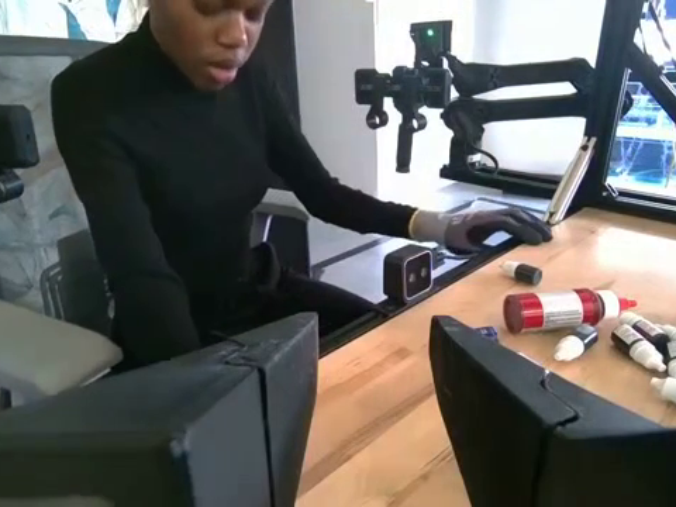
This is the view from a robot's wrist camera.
Query: Give me the depth of the spot at pixel (164, 61). (in inches) Just the number.
Result: 21.0
Query: Give me the depth of the spot at pixel (323, 54). (in inches) Just the number.
Result: 94.2
Query: Give me the depth of the spot at pixel (141, 318). (in inches) Just the number.
Result: 19.3
Query: Give me the depth of the spot at pixel (454, 182). (in inches) Just the number.
Result: 36.9
Query: Give me the depth of the spot at pixel (454, 340). (in inches) Just the number.
Result: 3.5
Query: Give me the depth of the spot at pixel (289, 476). (in inches) Just the number.
Result: 2.9
